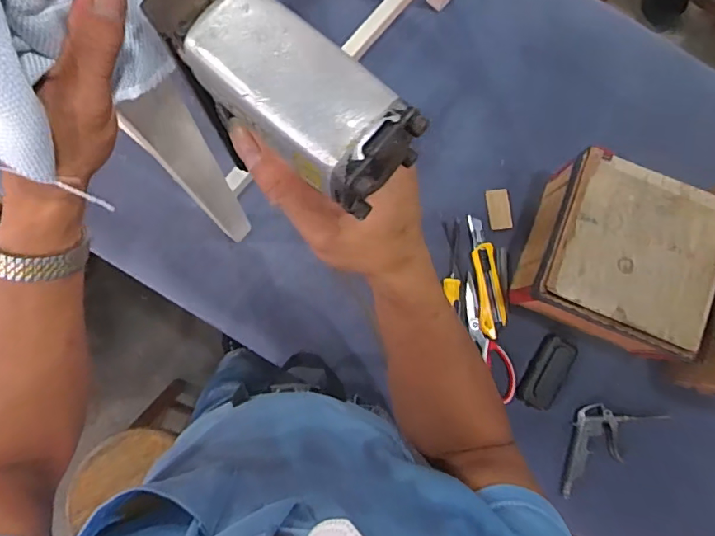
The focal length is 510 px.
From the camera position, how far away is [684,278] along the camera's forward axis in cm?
63.9

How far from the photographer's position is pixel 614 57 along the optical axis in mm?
796

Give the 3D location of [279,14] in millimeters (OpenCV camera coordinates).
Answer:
(-29, -95, 190)

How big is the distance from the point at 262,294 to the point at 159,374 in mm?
916

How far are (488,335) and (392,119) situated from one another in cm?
60.2

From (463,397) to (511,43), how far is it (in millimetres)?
646

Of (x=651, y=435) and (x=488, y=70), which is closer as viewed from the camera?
(x=651, y=435)

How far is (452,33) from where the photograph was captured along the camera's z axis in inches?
31.56

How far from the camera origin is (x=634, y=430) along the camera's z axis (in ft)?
2.387

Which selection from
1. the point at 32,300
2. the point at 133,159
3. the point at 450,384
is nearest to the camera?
the point at 32,300

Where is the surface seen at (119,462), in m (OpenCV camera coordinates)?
(-0.474, 0.388, 1.020)

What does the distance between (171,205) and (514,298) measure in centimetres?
51.8

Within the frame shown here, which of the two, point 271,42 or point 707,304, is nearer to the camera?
point 271,42

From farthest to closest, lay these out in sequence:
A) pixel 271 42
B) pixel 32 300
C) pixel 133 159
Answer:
pixel 133 159 → pixel 32 300 → pixel 271 42

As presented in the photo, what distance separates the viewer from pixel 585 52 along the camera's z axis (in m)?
0.802

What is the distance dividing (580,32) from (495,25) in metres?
0.139

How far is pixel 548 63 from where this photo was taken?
80.8cm

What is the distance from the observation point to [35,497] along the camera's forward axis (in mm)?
336

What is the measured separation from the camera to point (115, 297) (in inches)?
56.64

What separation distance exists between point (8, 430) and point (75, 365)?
55 millimetres

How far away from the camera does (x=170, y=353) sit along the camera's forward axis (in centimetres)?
148.6

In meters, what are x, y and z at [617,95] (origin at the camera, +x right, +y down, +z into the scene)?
(0.411, -0.273, 0.795)

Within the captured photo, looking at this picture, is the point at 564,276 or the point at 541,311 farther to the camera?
the point at 541,311
